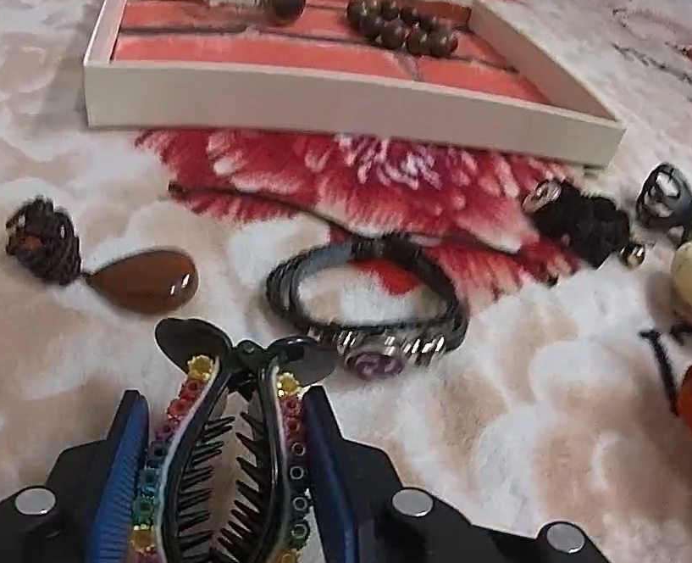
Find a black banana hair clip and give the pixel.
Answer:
(223, 499)

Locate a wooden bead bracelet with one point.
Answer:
(401, 25)

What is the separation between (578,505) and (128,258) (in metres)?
0.18

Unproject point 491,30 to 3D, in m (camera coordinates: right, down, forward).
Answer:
(0.148, -0.228, 0.440)

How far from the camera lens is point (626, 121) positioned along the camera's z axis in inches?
15.76

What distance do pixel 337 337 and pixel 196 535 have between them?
8.2cm

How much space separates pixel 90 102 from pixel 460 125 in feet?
0.63

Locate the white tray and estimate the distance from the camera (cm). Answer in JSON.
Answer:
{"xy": [307, 109], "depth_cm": 24.7}

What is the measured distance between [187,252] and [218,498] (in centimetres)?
10.5

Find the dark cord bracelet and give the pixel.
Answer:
[362,304]

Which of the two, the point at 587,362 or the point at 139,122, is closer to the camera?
the point at 587,362

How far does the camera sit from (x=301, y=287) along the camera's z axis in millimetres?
192

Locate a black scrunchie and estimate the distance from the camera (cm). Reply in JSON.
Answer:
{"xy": [583, 224], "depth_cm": 24.7}

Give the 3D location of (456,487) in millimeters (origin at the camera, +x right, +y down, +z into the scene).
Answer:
(36, 62, 151)

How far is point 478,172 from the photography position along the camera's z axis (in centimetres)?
28.6

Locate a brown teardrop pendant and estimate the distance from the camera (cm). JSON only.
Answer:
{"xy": [151, 283], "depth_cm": 17.0}

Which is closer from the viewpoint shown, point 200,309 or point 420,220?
point 200,309

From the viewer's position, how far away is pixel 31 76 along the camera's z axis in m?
0.25

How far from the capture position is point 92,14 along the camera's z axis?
329mm

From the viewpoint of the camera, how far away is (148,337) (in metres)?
0.16

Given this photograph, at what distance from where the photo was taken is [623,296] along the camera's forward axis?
24.1cm

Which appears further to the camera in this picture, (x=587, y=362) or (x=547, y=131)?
(x=547, y=131)

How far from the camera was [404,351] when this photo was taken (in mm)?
168
